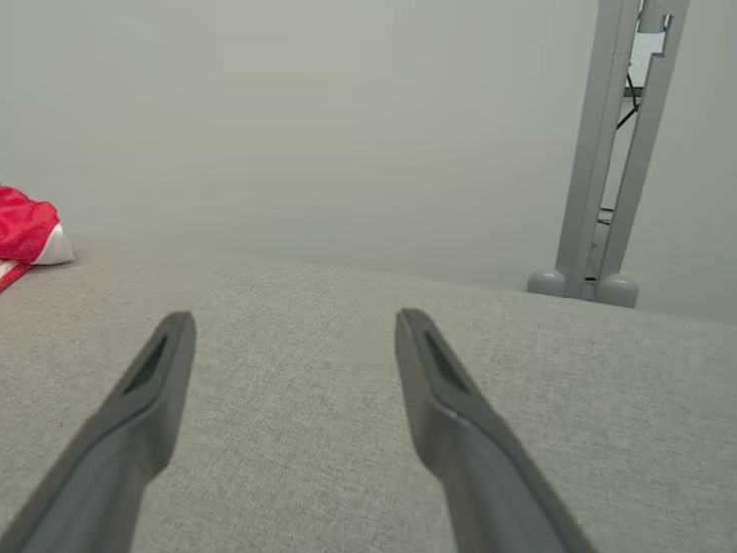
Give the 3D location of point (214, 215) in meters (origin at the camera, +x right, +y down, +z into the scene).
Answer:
(-0.235, -0.092, 0.735)

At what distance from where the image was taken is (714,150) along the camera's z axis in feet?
1.666

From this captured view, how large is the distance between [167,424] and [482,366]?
0.691ft

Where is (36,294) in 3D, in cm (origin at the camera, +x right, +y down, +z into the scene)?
(-24.8, 1.5, 34.0)

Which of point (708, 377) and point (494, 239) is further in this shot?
point (494, 239)

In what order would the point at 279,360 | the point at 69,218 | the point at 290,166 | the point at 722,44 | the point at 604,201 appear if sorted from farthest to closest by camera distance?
the point at 69,218 → the point at 290,166 → the point at 604,201 → the point at 722,44 → the point at 279,360

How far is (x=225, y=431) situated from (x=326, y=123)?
46.5 centimetres

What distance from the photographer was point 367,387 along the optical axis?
0.819ft

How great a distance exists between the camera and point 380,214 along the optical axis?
64.5 cm

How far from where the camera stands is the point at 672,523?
19.1 centimetres

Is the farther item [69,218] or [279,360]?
[69,218]

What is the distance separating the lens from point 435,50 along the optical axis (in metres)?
0.529

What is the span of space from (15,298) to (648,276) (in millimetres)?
616

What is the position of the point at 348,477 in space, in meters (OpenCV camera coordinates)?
(-0.009, 0.079, 0.203)

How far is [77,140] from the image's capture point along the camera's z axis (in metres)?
0.753

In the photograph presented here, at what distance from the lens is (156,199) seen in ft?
2.494

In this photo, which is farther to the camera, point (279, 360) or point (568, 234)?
point (568, 234)

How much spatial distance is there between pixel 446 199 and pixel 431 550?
472 millimetres

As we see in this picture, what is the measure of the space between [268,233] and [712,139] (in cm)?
51.6

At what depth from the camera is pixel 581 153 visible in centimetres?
54.1

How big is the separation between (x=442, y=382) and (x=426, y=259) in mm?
573

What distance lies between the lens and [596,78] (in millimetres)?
502

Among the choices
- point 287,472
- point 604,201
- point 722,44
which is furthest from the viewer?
point 604,201
